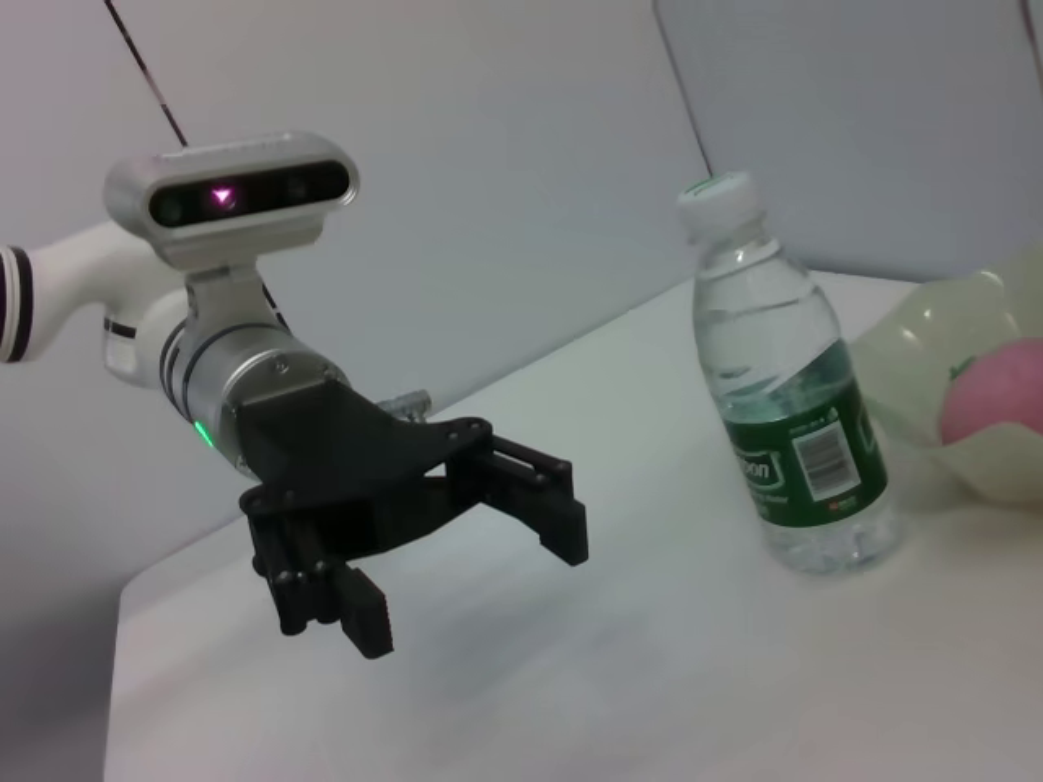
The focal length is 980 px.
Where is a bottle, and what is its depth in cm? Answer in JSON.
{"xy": [794, 416], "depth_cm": 39.7}
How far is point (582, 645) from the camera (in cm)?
46.6
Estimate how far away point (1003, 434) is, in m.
0.371
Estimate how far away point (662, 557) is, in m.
0.509
